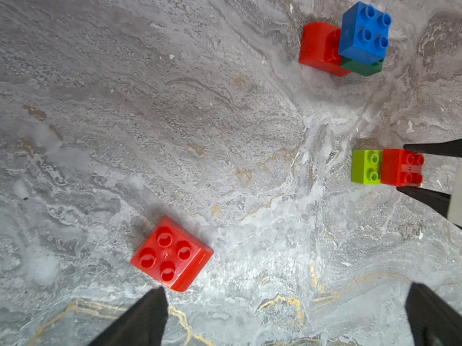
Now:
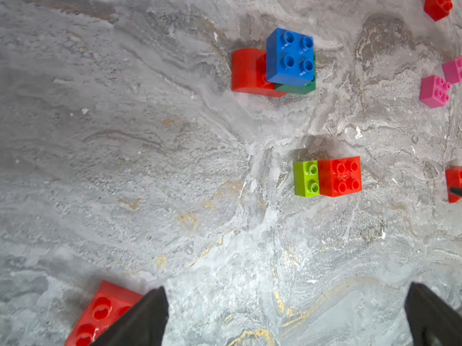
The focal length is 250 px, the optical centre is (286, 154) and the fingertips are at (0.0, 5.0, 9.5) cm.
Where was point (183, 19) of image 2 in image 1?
out of view
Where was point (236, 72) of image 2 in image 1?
[305, 44]
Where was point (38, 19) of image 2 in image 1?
out of view
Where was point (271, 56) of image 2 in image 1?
[348, 28]
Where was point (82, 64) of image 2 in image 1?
[176, 14]
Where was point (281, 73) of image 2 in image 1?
[356, 45]
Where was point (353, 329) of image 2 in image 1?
[379, 323]
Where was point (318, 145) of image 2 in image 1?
[370, 131]
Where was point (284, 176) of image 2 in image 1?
[334, 154]
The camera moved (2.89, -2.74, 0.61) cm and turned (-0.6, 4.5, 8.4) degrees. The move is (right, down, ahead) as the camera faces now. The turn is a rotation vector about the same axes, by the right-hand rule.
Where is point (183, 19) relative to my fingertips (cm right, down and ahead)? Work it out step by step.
In image 1: out of view, so can't triangulate
Depth ≈ 20.0 cm
Right of the camera ≈ -8.2 cm
Down from the camera ≈ -10.2 cm
Offset = (right, down, depth) − fingertips = (-8.2, -10.2, 20.0) − (0.0, 5.0, 9.5) = (-8.2, -15.2, 10.5) cm
Between the fingers? no
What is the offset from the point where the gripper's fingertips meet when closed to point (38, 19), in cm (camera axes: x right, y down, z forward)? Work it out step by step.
In image 1: out of view, so can't triangulate
Depth ≈ 15.9 cm
Right of the camera ≈ -15.8 cm
Down from the camera ≈ -8.1 cm
Offset = (right, down, depth) − fingertips = (-15.8, -8.1, 15.9) − (0.0, 5.0, 9.5) = (-15.8, -13.1, 6.4) cm
Between the fingers? no
